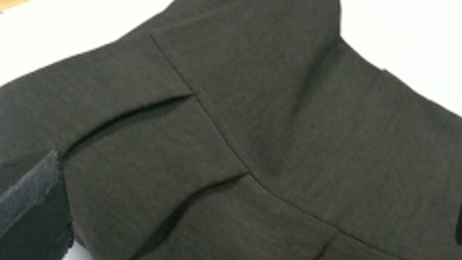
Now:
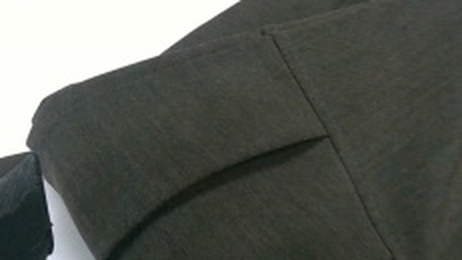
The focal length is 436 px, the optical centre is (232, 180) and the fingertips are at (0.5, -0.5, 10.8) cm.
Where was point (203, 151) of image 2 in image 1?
[98, 110]
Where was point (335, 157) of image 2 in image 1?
[199, 107]
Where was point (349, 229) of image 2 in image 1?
[210, 150]
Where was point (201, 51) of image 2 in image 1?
[98, 50]
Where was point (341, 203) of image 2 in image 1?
[205, 135]
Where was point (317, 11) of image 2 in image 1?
[186, 17]
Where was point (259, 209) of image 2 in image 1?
[142, 144]
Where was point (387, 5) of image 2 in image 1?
[235, 7]
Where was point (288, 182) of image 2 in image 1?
[164, 126]
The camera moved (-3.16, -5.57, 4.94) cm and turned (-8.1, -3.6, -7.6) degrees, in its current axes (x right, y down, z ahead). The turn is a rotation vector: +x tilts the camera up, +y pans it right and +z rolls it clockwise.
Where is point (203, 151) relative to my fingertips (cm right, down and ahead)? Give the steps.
Match in image 1: (98, 110)
Lens distortion: small
With the camera's turn undone = (98, 110) rotated by (8.1, 3.6, 7.6) degrees = (138, 31)
Shift in y = 31 - 151 = -120 px
Pixels from centre = 31 - 180 = -149 px
Depth = (focal length · move down - pixels from centre · move ahead) / shift = (436 · (-5.57) - (-149) · 4.94) / (-120) = (-2428.52 - (-736.06)) / (-120) = -1692.46 / (-120) = 14.1 cm
Right of the camera = (x - centre x) · depth / focal length = (203 - 232) · 14.1 / 436 = -0.9 cm
Down from the camera = (y - centre y) · depth / focal length = (151 - 180) · 14.1 / 436 = -0.9 cm
Offset = (right, down, depth) - fingertips = (-0.9, -0.9, 14.1) - (0.5, -0.5, 10.8) = (-1.4, -0.4, 3.3) cm
Would the fingertips close on that exact spot? no
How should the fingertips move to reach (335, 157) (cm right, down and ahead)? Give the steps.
Match in image 1: (199, 107)
Lens distortion: small
With the camera's turn undone = (199, 107) rotated by (8.1, 3.6, 7.6) degrees = (240, 40)
Shift in y = 40 - 157 = -117 px
Pixels from centre = 40 - 180 = -140 px
Depth = (focal length · move down - pixels from centre · move ahead) / shift = (436 · (-5.57) - (-140) · 4.94) / (-117) = (-2428.52 - (-691.6)) / (-117) = -1736.92 / (-117) = 14.8 cm
Right of the camera = (x - centre x) · depth / focal length = (335 - 232) · 14.8 / 436 = 3.5 cm
Down from the camera = (y - centre y) · depth / focal length = (157 - 180) · 14.8 / 436 = -0.8 cm
Offset = (right, down, depth) - fingertips = (3.5, -0.8, 14.8) - (0.5, -0.5, 10.8) = (3.0, -0.3, 4.0) cm
Would the fingertips close on that exact spot? no
